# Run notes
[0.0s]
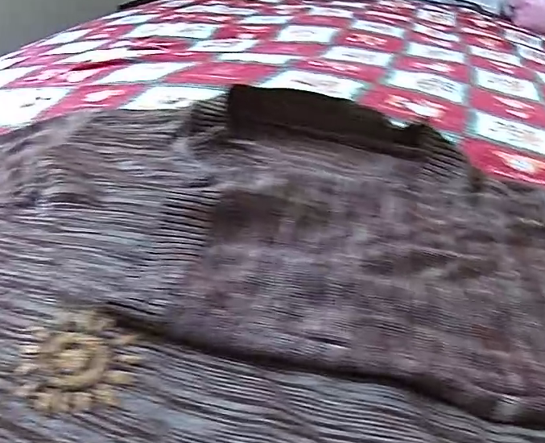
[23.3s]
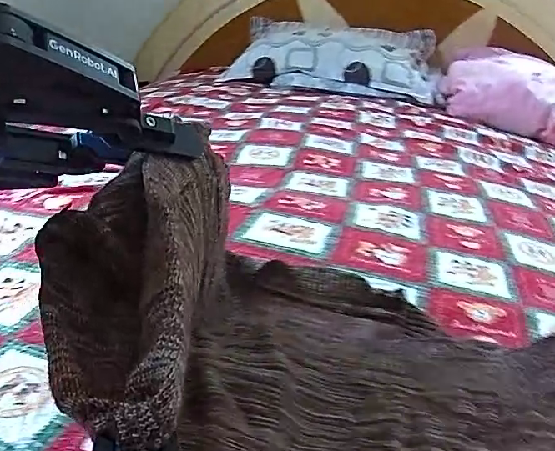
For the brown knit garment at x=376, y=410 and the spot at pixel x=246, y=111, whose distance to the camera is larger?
spot at pixel x=246, y=111
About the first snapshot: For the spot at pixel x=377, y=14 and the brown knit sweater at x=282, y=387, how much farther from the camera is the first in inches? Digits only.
29.6
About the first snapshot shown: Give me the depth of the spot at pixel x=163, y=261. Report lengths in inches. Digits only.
9.0
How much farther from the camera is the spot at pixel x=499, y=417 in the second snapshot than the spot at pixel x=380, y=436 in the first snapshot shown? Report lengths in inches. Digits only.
5.4
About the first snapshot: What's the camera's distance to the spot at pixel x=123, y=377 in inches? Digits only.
6.8
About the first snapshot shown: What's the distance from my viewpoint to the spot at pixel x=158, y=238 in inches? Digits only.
9.7
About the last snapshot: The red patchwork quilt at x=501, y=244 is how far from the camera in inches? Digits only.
22.1
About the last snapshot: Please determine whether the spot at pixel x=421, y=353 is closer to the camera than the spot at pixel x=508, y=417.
no
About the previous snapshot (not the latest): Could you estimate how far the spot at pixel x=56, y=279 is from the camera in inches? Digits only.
8.7
